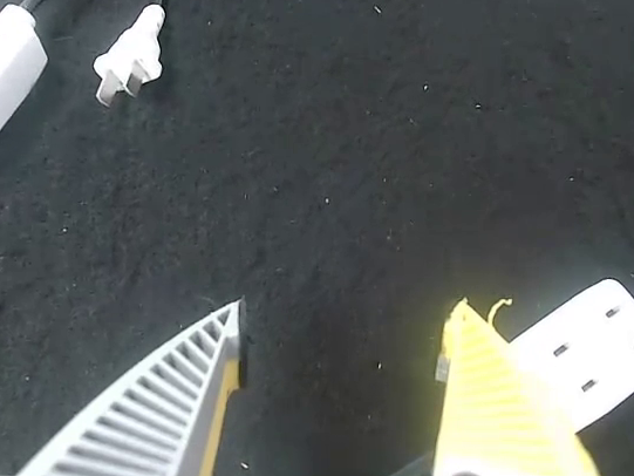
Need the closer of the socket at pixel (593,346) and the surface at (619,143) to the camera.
The socket at pixel (593,346).

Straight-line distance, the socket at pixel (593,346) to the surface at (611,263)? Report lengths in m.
~0.049 m.

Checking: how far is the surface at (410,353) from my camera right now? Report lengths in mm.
~176 mm.

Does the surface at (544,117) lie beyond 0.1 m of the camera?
Yes.

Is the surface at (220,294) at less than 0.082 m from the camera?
No.

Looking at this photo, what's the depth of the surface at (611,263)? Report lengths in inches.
~7.8 in.

